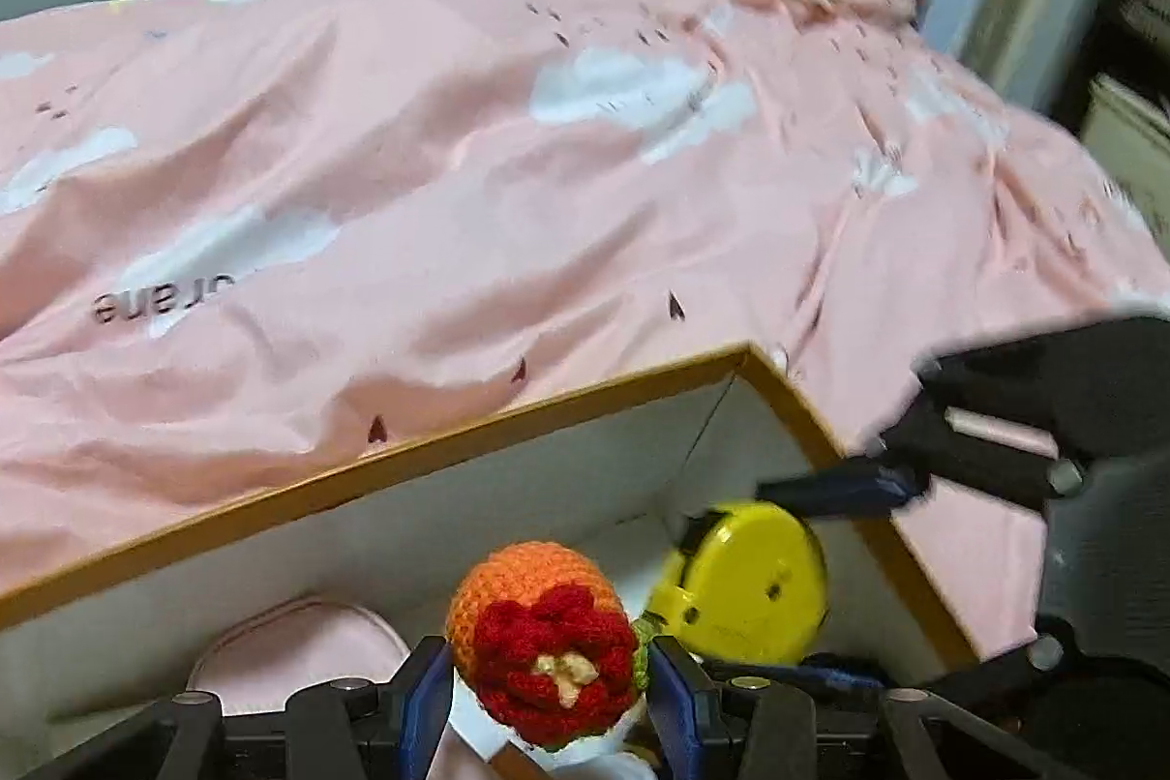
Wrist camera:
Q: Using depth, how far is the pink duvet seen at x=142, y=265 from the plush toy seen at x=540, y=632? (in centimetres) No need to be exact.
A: 35 cm
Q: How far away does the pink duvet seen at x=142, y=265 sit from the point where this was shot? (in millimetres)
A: 345 mm
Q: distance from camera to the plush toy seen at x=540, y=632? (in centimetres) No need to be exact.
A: 13 cm
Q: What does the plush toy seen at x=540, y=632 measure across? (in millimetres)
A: 33 mm
